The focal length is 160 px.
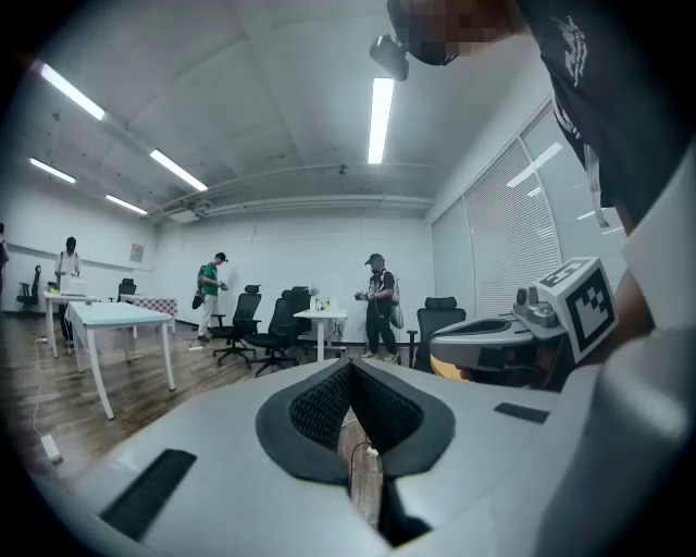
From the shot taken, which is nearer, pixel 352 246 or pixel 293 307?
pixel 293 307

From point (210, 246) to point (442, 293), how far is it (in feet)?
17.009

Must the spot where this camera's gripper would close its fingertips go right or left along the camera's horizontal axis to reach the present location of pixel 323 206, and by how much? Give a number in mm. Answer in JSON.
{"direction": "left", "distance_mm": 476}

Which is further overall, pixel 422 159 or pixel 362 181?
pixel 362 181

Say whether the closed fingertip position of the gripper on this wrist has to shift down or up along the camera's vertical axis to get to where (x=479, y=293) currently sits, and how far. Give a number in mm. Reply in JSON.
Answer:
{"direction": "down", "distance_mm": 121}

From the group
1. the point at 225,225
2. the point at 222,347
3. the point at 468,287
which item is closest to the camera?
the point at 468,287

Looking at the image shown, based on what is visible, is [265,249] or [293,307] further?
[265,249]

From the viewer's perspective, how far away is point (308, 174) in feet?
9.516

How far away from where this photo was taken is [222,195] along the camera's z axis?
3.180 m

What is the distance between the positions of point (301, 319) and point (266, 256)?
1.672m

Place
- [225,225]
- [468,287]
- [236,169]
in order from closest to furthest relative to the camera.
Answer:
[468,287] < [236,169] < [225,225]

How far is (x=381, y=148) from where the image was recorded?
175.1 cm

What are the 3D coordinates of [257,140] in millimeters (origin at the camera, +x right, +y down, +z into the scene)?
(-1668, -2515, 2245)

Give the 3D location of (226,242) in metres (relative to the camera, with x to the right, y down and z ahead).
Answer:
(-2.893, -0.861, 3.337)

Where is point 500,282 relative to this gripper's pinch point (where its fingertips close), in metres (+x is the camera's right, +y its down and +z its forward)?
(1.493, -0.013, 1.168)

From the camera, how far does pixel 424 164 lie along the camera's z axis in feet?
6.845

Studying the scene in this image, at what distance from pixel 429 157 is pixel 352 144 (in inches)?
55.87

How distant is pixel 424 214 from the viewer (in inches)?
125.91

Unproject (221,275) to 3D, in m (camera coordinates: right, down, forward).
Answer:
(-2.918, -0.056, 3.220)

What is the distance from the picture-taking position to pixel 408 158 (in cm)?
252.6

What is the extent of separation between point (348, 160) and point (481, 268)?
309.4 centimetres

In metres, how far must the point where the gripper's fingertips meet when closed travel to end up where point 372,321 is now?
2.398

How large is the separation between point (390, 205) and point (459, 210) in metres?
1.250

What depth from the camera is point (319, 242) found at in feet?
10.602

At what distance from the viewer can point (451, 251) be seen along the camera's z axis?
224.4 centimetres

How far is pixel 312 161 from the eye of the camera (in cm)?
295.8

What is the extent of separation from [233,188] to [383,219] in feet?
11.061
